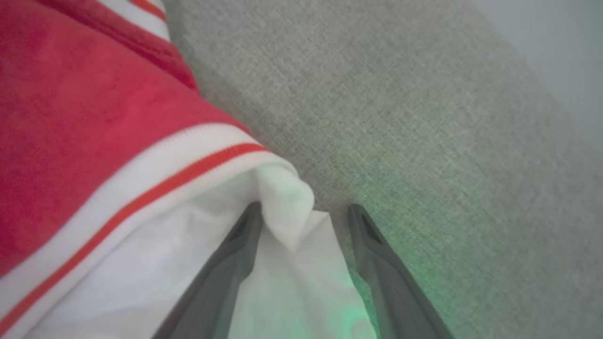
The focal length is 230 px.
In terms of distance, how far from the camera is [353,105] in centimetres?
11.0

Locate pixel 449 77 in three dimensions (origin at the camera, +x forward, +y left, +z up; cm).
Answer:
(11.6, -7.5, 4.6)

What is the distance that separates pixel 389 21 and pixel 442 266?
0.402 ft

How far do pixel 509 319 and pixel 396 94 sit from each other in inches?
4.97

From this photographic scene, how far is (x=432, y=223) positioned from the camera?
11.2cm

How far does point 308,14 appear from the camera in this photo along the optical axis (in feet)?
0.355

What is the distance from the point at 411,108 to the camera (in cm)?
11.3

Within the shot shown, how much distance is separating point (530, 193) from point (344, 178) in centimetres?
10.1

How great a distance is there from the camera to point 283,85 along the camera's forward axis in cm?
10.7

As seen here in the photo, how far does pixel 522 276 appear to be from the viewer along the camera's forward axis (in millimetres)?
114

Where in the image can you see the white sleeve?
(188, 263)

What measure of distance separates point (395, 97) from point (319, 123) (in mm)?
40

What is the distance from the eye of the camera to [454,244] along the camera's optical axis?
113 millimetres

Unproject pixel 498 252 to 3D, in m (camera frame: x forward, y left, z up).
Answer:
(0.115, -0.100, -0.042)

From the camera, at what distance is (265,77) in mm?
106
